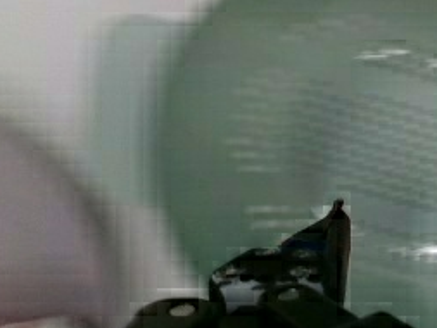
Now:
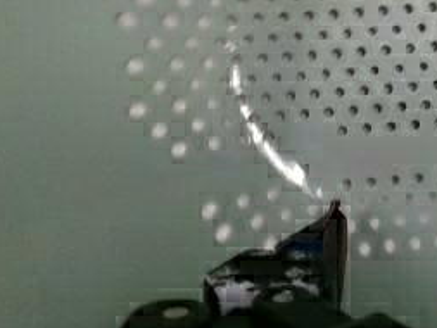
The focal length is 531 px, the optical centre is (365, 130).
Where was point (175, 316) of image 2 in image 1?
on the gripper
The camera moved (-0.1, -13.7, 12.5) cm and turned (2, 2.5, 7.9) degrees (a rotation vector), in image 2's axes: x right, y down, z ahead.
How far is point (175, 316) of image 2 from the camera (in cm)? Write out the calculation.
Match in image 1: it moves with the camera, so can't triangulate
Estimated depth ≈ 9.5 cm
